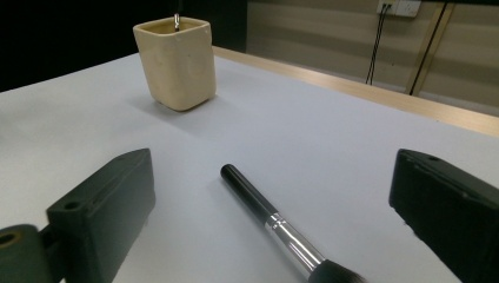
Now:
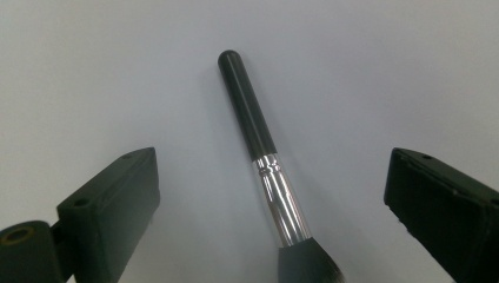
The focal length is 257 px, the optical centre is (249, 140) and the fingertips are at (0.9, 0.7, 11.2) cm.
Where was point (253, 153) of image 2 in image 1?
[263, 217]
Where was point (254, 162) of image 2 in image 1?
[265, 223]
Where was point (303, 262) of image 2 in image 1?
[324, 277]
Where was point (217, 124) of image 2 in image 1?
[227, 213]
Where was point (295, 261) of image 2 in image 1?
[319, 277]
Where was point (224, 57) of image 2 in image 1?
[224, 169]
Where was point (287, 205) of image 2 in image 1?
[300, 241]
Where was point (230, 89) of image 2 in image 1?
[233, 185]
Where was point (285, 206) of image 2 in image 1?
[299, 242]
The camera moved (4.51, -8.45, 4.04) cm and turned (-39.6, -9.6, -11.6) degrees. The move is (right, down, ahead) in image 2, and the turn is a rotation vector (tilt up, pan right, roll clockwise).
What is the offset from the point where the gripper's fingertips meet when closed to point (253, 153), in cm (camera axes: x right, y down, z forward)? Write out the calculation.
Match in image 1: (263, 217)
Lens distortion: small
With the camera's turn undone = (263, 217) rotated by (39.6, 9.6, 11.6) degrees = (312, 38)
Parallax in y = 38 - 153 = -115 px
Pixels from centre = 38 - 140 = -102 px
Depth = (focal length * move down - pixels from centre * move ahead) / parallax = (257 * (-8.45) - (-102) * 4.04) / (-115) = (-2171.65 - (-412.08)) / (-115) = -1759.57 / (-115) = 15.3 cm
Right of the camera = (x - centre x) * depth / focal length = (253 - 249) * 15.3 / 257 = 0.2 cm
Down from the camera = (y - centre y) * depth / focal length = (153 - 140) * 15.3 / 257 = 0.8 cm
From the fingertips = (right, down, depth) - fingertips = (0.2, 0.8, 15.3) - (0.9, 0.7, 11.2) = (-0.7, 0.1, 4.1) cm
Between the fingers? no
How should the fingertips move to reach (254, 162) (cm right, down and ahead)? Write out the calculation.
Match in image 1: (265, 223)
Lens distortion: small
With the camera's turn undone = (265, 223) rotated by (39.6, 9.6, 11.6) degrees = (313, 45)
Parallax in y = 45 - 162 = -117 px
Pixels from centre = 45 - 140 = -95 px
Depth = (focal length * move down - pixels from centre * move ahead) / parallax = (257 * (-8.45) - (-95) * 4.04) / (-117) = (-2171.65 - (-383.8)) / (-117) = -1787.85 / (-117) = 15.3 cm
Right of the camera = (x - centre x) * depth / focal length = (254 - 249) * 15.3 / 257 = 0.3 cm
Down from the camera = (y - centre y) * depth / focal length = (162 - 140) * 15.3 / 257 = 1.3 cm
From the fingertips = (right, down, depth) - fingertips = (0.3, 1.3, 15.3) - (0.9, 0.7, 11.2) = (-0.6, 0.6, 4.1) cm
Between the fingers? no
